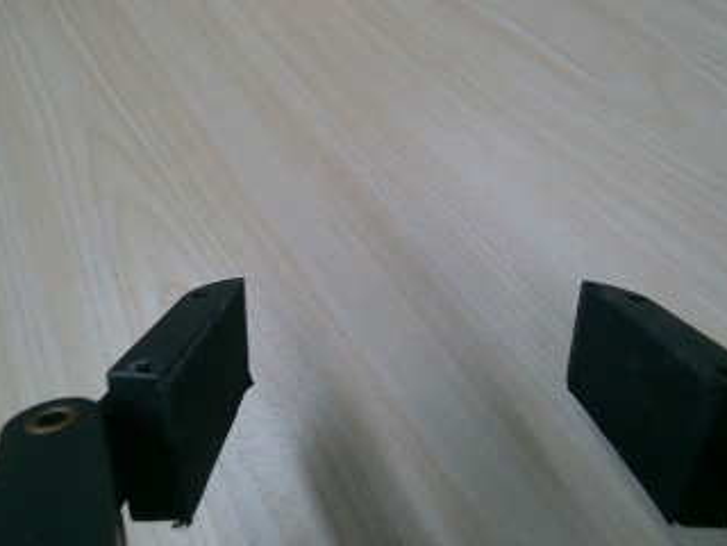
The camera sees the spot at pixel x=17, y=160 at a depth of 187 mm.
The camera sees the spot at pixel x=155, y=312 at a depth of 145 mm.
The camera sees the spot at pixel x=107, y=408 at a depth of 64 mm.
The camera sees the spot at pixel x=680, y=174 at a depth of 149 mm.
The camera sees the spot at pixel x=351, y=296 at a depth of 141 mm.
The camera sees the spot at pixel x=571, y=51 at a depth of 181 mm.
